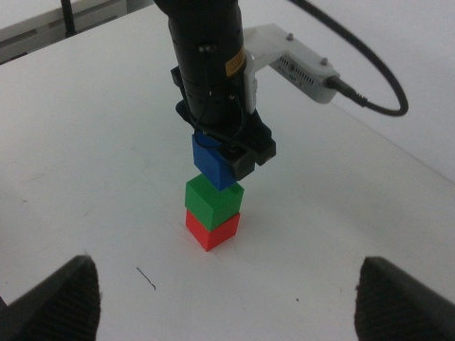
> how far is the green cube at (212, 205) away from the gripper tips
[cm] Digits only.
36.8
